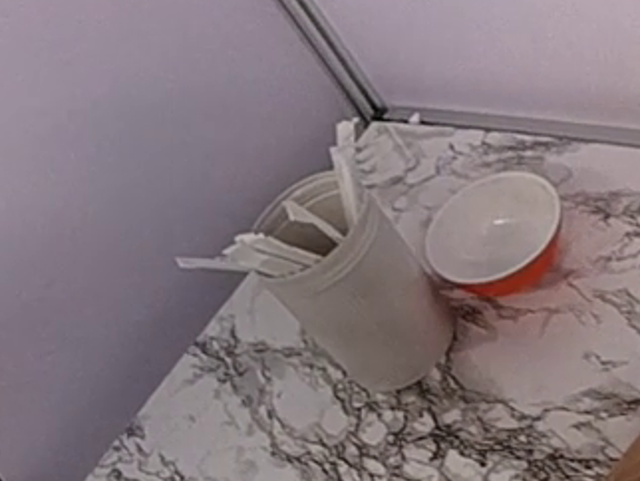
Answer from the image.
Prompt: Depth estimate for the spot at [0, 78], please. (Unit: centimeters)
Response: 62.8cm

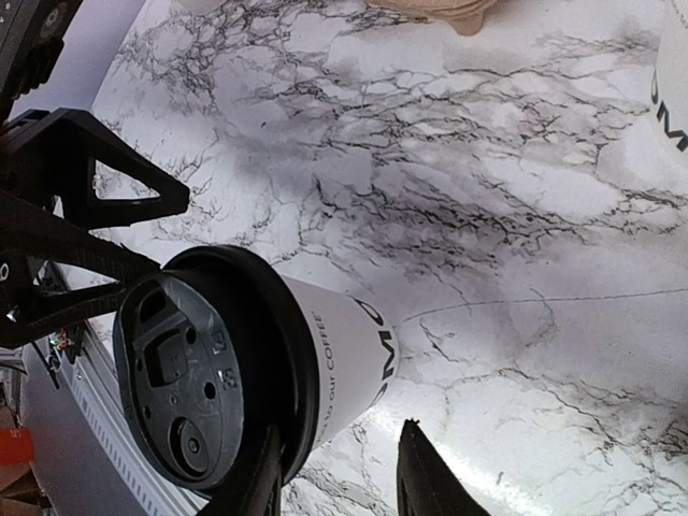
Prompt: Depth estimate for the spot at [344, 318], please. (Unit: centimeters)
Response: 12.7cm

